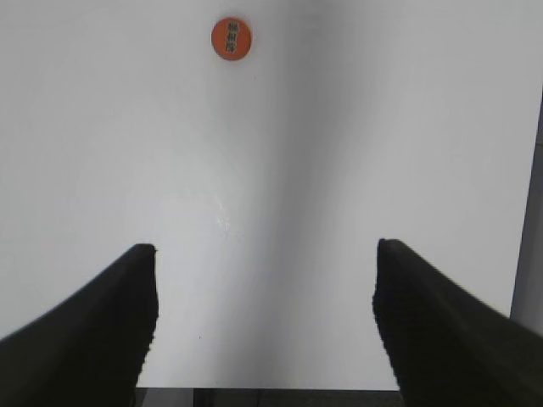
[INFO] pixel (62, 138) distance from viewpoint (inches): 12.0
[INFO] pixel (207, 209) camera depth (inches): 12.6
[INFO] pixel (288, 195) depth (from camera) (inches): 12.6
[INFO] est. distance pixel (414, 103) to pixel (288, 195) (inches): 4.6
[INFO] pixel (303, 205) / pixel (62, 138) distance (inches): 7.3
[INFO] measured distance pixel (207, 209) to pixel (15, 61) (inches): 6.7
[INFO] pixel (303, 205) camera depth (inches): 12.7
